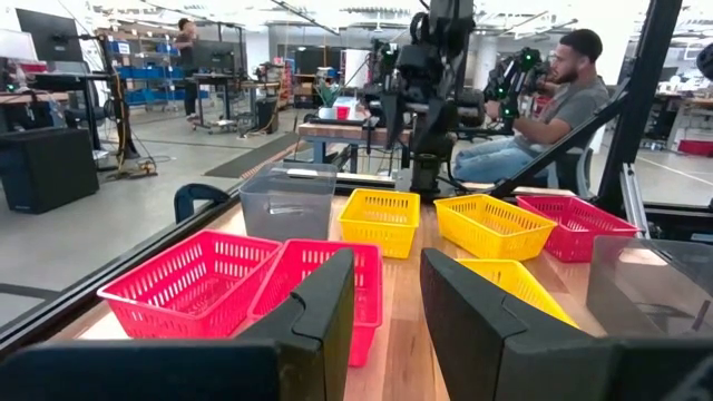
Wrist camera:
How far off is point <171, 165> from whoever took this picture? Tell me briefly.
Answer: From where the picture was taken, point <171, 165> is about 162.2 inches away.
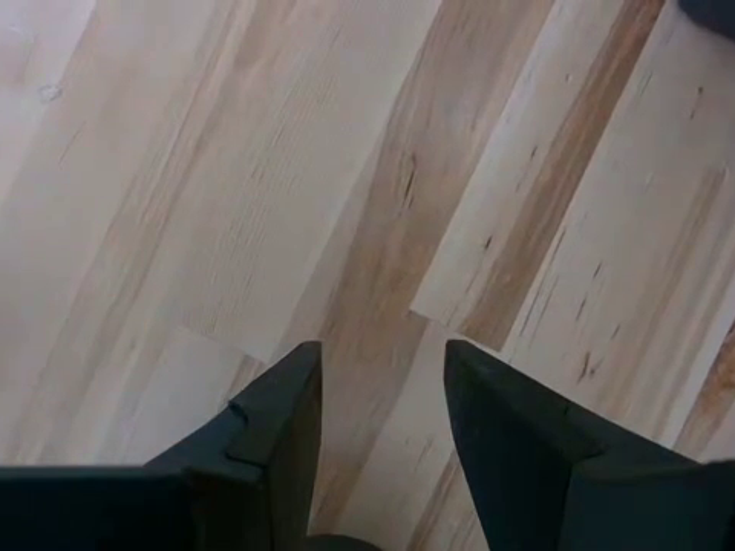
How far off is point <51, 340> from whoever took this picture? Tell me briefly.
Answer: From where the picture was taken, point <51, 340> is about 8.4 inches away.
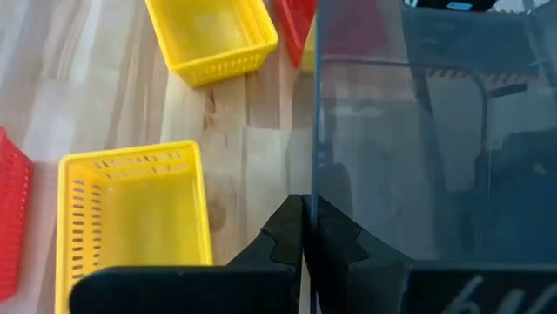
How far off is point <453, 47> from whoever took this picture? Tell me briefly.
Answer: From where the picture was taken, point <453, 47> is about 8.6 inches away.
